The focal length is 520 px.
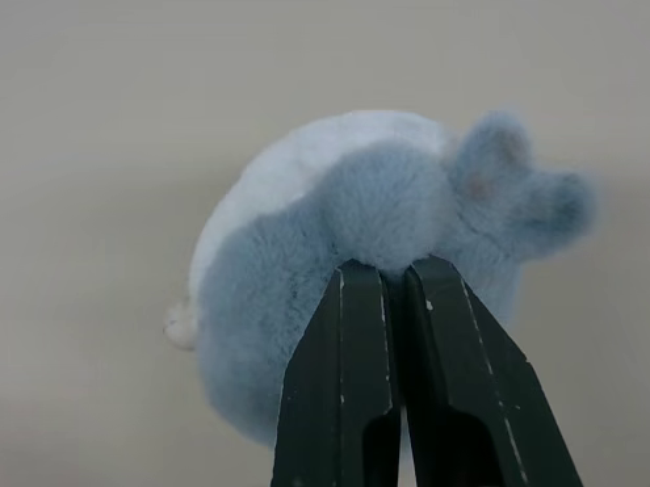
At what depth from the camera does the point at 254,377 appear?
0.103 m

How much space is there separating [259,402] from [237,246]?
3.1cm

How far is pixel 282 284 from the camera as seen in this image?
102 mm

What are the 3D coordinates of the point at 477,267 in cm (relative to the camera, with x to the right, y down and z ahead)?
(3.0, 0.5, 10.3)

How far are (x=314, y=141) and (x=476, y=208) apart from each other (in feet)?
0.120

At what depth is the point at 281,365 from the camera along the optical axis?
101 millimetres

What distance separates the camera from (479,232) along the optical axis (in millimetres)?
102

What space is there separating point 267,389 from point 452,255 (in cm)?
4.4

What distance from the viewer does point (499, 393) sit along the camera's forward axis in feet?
0.209

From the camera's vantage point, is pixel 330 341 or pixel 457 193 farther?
pixel 457 193

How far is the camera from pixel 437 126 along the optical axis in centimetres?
11.1

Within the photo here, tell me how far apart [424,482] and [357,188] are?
0.165ft

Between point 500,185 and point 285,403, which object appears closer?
point 285,403

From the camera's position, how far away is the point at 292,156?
0.362 ft

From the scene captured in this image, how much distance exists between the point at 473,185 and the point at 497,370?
44mm

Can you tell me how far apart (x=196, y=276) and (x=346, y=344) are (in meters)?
0.051

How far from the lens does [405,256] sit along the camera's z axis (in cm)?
9.3

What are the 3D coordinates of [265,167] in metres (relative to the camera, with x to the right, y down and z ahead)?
(-0.013, -0.017, 0.113)

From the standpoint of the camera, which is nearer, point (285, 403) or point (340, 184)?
point (285, 403)

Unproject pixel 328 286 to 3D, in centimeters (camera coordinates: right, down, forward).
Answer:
(0.1, 0.7, 8.6)

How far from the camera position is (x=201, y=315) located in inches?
4.21
